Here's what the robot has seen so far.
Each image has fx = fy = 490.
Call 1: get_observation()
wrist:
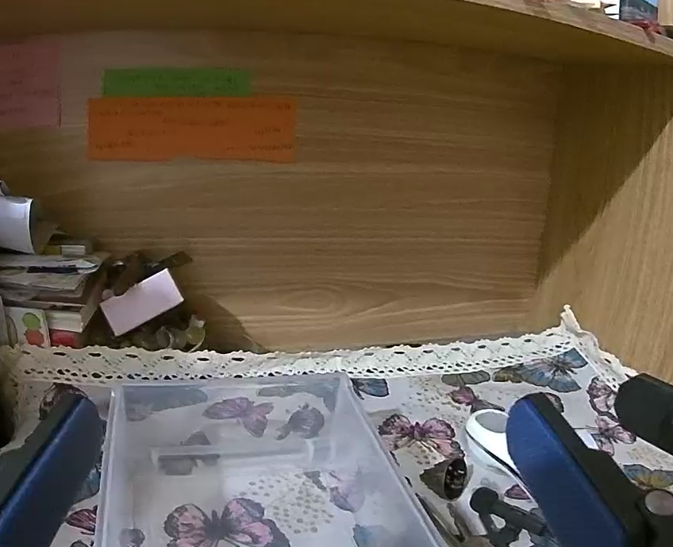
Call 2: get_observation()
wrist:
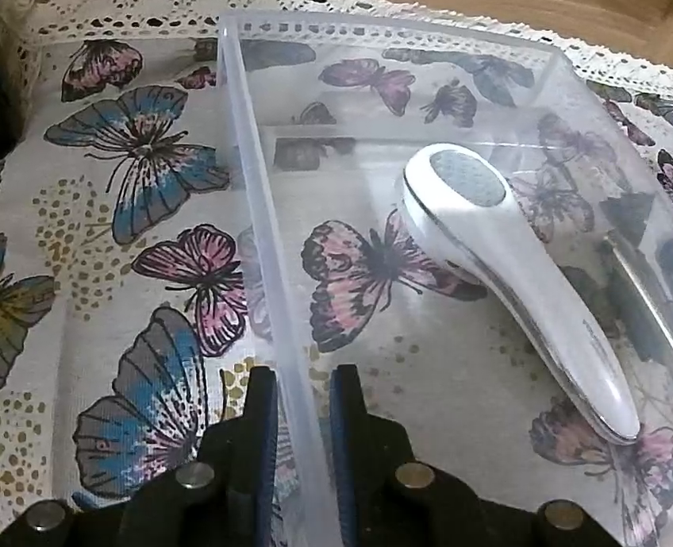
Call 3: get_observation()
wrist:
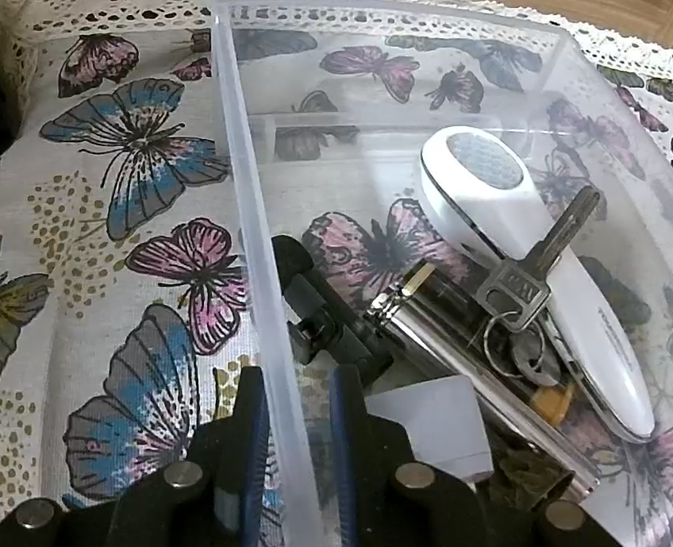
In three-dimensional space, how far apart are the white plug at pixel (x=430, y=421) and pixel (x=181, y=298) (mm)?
Approximately 98 mm.
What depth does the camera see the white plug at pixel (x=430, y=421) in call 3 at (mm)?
Around 124 mm.
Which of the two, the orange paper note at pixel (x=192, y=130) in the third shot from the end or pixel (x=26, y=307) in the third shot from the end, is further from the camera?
The farther one is the orange paper note at pixel (x=192, y=130) in the third shot from the end.
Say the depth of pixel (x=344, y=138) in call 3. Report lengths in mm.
229 mm.
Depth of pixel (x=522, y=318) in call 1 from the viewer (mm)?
About 614 mm.
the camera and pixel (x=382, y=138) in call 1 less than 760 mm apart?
yes
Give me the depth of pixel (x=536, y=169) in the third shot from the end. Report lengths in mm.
Depth: 545 mm.
